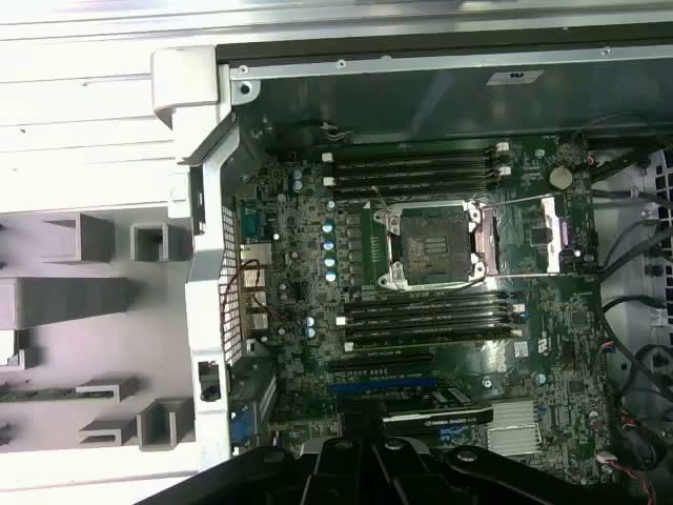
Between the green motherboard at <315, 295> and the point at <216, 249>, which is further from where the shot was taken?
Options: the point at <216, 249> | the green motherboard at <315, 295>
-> the green motherboard at <315, 295>
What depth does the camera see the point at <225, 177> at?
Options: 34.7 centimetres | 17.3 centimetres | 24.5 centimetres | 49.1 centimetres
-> 24.5 centimetres
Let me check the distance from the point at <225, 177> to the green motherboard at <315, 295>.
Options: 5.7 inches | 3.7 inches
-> 5.7 inches
